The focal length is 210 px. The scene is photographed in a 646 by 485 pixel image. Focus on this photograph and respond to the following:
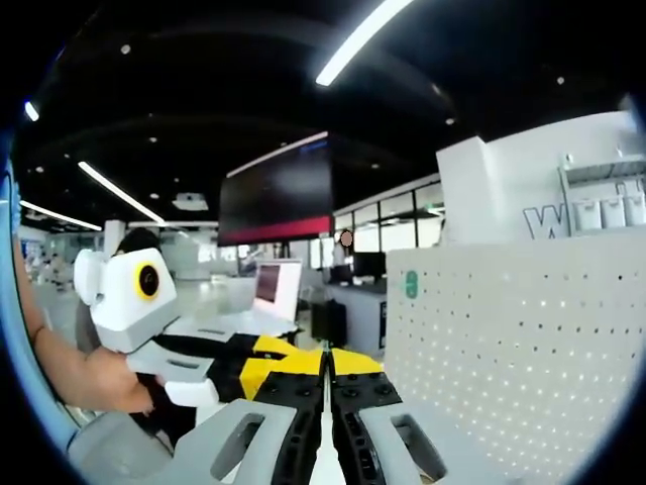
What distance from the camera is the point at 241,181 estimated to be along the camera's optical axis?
816 mm

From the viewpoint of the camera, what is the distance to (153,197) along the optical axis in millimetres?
3768

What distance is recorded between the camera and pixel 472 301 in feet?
0.706

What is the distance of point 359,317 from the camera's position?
233.9cm

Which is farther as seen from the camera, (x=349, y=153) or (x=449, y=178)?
(x=349, y=153)

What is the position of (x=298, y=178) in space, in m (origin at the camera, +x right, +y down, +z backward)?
(-0.092, -0.235, -0.665)

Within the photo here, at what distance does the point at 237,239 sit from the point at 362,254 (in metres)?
2.286

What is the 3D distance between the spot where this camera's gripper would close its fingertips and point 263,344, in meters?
0.056

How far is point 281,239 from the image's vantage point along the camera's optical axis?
2.269ft

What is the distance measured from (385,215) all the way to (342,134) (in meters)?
2.432

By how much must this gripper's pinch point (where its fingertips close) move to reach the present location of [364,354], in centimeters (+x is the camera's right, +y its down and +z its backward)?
(43.2, 114.4, -212.1)

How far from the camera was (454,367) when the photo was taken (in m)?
0.224

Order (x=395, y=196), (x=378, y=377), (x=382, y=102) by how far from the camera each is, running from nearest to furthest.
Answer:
(x=378, y=377), (x=382, y=102), (x=395, y=196)

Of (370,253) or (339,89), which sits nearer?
(339,89)

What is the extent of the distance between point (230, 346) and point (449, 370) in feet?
0.925

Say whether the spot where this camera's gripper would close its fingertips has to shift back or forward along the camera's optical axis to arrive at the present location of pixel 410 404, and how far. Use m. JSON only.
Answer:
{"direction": "back", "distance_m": 0.074}

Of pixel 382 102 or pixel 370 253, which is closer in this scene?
pixel 382 102

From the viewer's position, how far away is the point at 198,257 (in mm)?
4649

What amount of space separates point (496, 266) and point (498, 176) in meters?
2.737

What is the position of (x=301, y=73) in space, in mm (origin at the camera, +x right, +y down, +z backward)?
(-233, -1632, -1460)

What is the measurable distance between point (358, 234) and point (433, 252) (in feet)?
16.301

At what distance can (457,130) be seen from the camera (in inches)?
79.01

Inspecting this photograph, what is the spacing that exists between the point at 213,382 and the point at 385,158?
11.386 ft

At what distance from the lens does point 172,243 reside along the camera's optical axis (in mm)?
4472

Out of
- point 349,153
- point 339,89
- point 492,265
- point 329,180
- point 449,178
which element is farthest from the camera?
point 349,153

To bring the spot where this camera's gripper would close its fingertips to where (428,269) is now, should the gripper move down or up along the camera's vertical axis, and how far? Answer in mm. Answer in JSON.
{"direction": "up", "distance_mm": 28}

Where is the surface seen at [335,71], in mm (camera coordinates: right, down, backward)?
(70, -1386, -1223)
